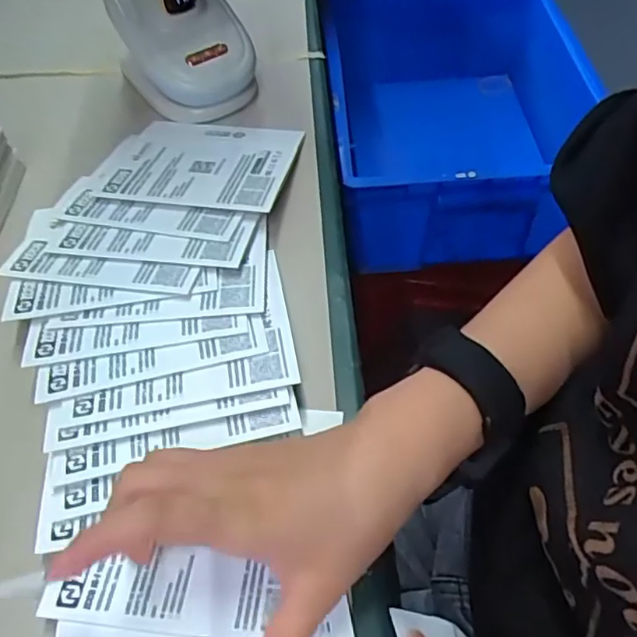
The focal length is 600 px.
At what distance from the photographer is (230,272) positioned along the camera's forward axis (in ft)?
1.145

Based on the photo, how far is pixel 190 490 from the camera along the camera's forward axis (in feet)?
0.749

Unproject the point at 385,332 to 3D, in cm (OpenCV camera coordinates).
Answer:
(9.7, 2.1, 87.1)

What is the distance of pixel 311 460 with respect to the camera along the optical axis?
0.246 m

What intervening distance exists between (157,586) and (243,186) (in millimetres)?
241

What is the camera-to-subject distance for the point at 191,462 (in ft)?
0.817

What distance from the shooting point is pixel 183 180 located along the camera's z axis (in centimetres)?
40.0

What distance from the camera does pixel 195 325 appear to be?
32.7cm

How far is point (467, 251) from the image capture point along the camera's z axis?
0.699 metres

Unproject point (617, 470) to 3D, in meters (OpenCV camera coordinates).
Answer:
(0.122, 0.062, 0.244)

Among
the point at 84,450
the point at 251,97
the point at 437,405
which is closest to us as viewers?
the point at 437,405

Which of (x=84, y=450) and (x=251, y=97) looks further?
(x=251, y=97)

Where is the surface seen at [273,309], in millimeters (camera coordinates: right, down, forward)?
(-25, -5, 336)

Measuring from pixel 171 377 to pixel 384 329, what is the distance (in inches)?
22.98

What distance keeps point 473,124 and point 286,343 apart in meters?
0.886

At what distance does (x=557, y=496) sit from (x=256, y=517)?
139 mm

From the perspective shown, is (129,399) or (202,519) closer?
(202,519)

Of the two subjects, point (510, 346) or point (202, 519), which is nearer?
point (202, 519)

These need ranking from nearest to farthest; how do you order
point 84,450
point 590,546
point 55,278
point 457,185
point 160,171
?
point 590,546 < point 84,450 < point 55,278 < point 160,171 < point 457,185

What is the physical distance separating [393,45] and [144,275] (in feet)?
2.336

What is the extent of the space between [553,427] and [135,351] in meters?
0.215

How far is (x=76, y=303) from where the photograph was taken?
33.9 cm

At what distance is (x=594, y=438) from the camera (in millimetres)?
272
